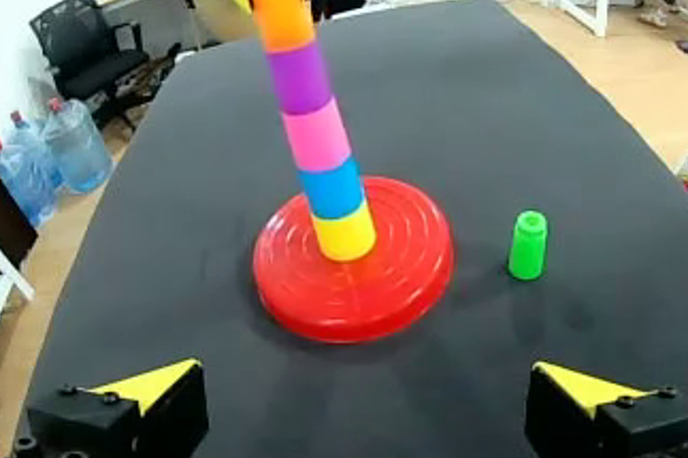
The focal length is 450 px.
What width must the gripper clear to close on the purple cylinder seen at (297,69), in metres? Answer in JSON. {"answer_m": 0.033}
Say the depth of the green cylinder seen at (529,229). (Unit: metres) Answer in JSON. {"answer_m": 0.316}
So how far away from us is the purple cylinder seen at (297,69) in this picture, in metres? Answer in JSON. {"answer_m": 0.261}
